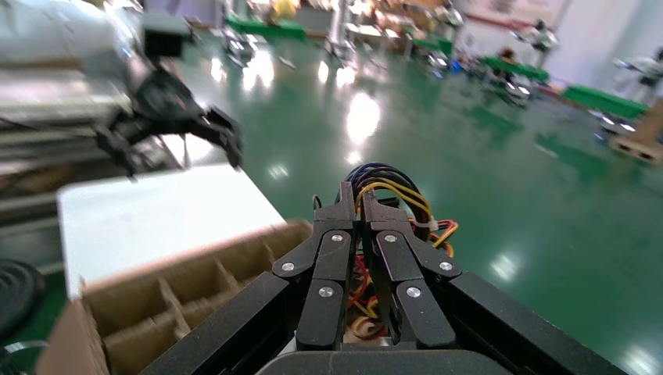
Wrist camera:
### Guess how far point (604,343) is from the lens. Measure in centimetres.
204.6 centimetres.

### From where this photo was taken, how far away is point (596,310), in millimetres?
2270 millimetres.

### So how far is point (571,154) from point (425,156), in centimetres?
244.1 centimetres.

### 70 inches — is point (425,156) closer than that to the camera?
No.

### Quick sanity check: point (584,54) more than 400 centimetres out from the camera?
Yes.

